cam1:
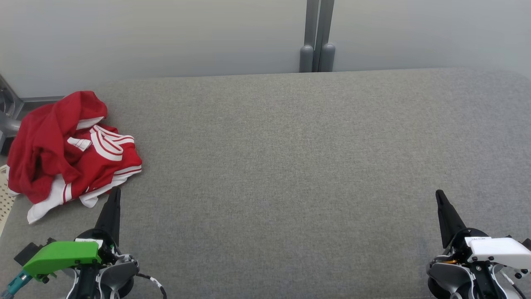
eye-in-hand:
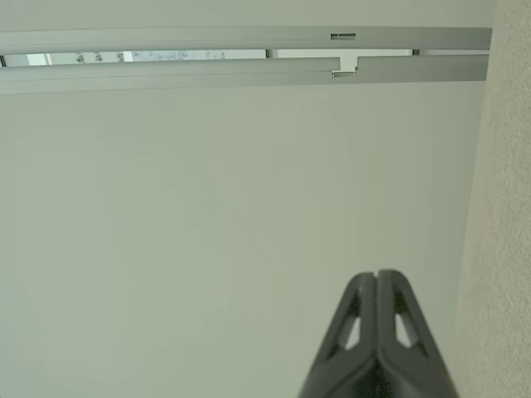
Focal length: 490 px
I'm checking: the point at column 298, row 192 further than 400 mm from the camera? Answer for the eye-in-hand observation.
Yes.
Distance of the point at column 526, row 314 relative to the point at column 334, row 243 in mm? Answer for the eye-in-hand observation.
I get 572 mm.
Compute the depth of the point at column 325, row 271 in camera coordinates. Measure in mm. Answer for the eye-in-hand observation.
The point at column 325, row 271 sits about 886 mm away.
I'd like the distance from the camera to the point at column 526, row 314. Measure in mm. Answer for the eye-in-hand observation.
Roughly 288 mm.
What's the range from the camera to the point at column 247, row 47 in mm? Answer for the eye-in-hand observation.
Estimated at 736 mm.
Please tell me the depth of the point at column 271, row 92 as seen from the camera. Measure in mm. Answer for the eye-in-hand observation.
It's roughly 760 mm from the lens.
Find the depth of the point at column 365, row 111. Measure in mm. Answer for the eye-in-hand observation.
The camera is 751 mm from the point at column 365, row 111.
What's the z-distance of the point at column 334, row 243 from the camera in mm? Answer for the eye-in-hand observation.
That's 858 mm.
